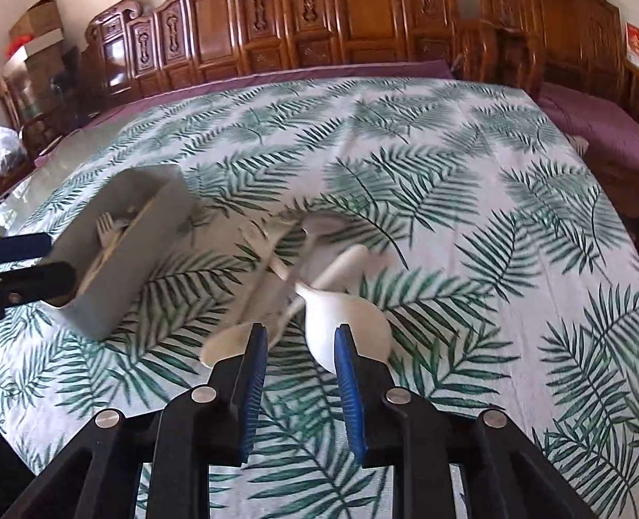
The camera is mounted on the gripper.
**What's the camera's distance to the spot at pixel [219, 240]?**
It's 30.6 centimeters away.

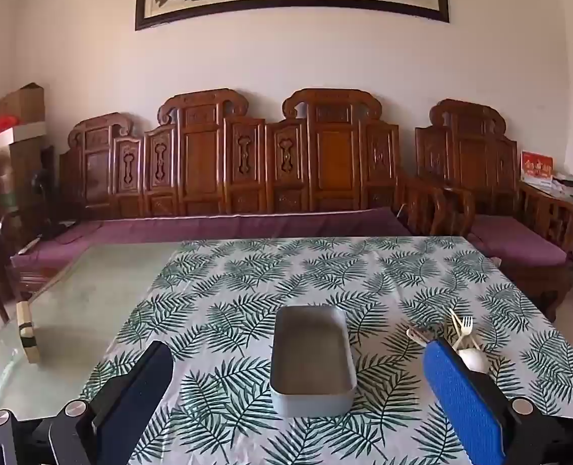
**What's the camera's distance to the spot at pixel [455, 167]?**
It's 152.6 centimeters away.

